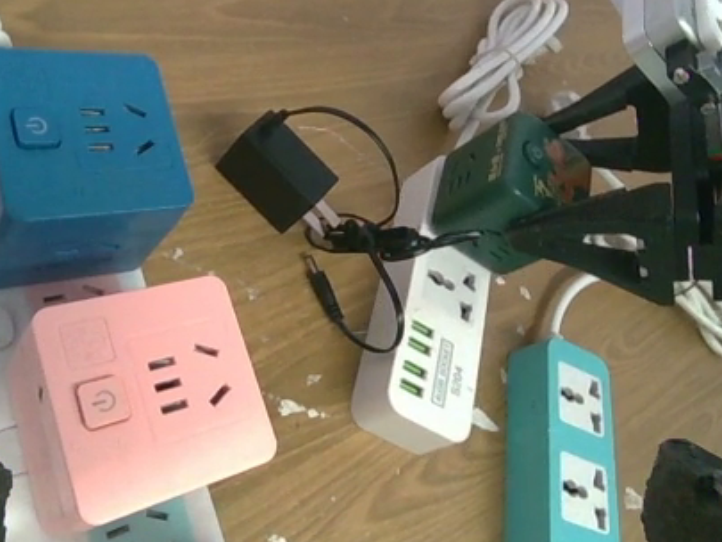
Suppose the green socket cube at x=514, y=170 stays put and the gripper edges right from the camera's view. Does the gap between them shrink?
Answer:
Yes.
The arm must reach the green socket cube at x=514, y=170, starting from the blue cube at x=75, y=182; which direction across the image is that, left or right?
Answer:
Right.
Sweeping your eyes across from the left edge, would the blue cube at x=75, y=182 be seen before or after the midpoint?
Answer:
Before.
